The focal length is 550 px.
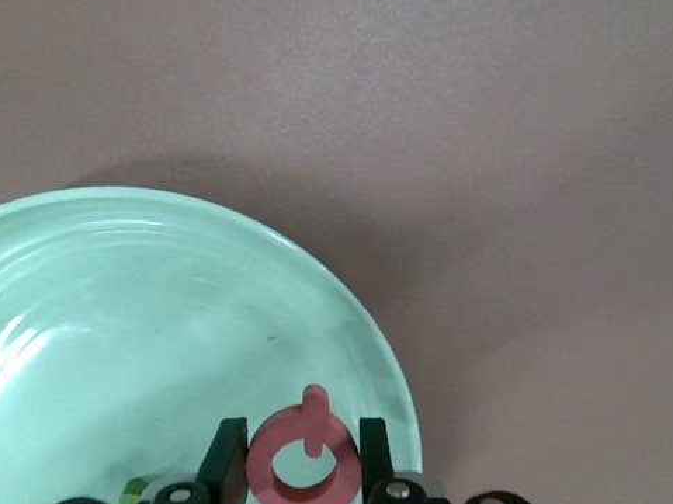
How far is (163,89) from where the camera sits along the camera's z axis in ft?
0.607

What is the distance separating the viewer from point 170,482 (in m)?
0.122

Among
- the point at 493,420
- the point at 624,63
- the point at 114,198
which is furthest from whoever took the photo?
the point at 493,420

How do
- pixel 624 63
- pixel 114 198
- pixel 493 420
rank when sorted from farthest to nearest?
pixel 493 420, pixel 624 63, pixel 114 198

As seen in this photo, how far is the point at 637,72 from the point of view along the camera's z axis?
189 mm

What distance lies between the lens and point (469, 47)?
18.6cm

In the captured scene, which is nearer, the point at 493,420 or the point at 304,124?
the point at 304,124

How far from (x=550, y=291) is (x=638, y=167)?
0.054 metres

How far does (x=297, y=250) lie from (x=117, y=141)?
0.249 feet

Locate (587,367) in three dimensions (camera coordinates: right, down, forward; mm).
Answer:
(96, 44, 207)

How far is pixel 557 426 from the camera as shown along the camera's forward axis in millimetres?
211

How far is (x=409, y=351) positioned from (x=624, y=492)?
107 mm

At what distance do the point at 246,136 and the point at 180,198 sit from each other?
0.036 metres

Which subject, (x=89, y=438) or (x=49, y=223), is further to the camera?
(x=89, y=438)

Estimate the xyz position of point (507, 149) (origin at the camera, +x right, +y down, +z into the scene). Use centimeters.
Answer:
(6.1, -3.6, 19.2)

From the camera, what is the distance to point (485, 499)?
11.0 cm

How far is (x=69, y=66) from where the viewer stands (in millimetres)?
183

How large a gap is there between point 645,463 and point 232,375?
0.166m

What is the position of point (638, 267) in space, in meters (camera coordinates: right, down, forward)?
(0.112, 0.006, 0.201)

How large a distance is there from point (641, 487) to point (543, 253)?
0.106m

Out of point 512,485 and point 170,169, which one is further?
point 512,485

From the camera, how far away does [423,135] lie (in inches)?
7.50

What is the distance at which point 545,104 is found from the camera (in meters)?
0.190
